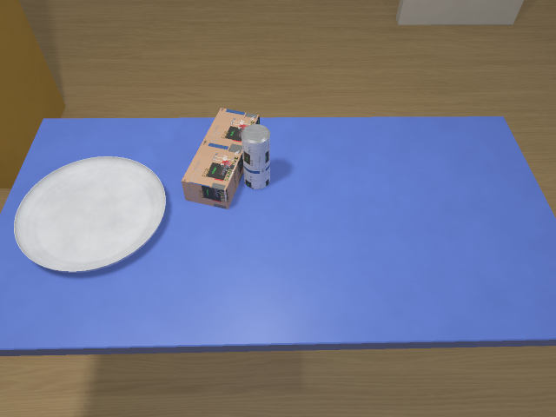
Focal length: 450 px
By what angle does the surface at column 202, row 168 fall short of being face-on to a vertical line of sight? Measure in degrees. around 0°
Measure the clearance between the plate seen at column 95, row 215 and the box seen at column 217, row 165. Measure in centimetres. around 4 centimetres
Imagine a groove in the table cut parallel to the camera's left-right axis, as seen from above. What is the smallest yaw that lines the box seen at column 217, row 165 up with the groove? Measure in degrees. around 75°
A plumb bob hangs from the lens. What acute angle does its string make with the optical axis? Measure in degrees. around 39°
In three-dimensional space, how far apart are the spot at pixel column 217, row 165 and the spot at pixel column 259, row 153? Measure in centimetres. around 10 centimetres
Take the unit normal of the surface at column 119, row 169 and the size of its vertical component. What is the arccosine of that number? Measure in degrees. around 23°
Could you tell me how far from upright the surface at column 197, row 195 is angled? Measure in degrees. around 0°
